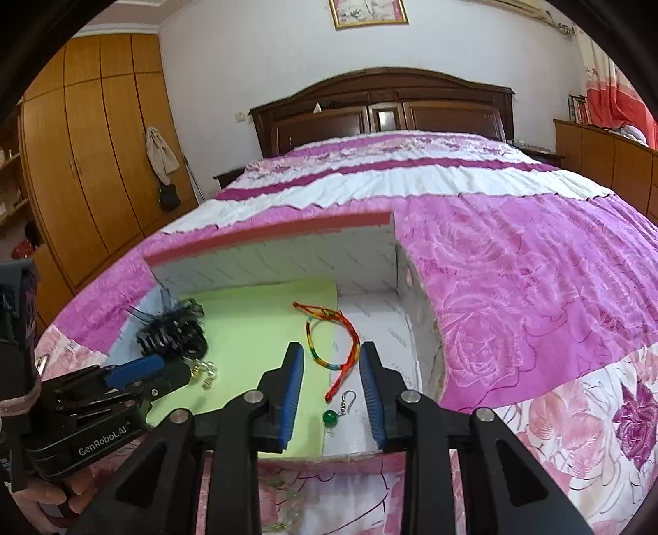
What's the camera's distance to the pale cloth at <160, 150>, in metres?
Depth: 1.587 m.

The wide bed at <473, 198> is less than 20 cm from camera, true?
no

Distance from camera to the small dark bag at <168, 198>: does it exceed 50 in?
yes

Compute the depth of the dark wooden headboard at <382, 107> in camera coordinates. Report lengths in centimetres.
Depth: 142.2 cm.

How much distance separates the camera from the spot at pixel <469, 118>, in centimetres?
The spot at pixel <469, 118> sits about 127.4 cm away.

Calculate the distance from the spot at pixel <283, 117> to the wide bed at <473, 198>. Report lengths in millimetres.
Looks like 1775 mm.

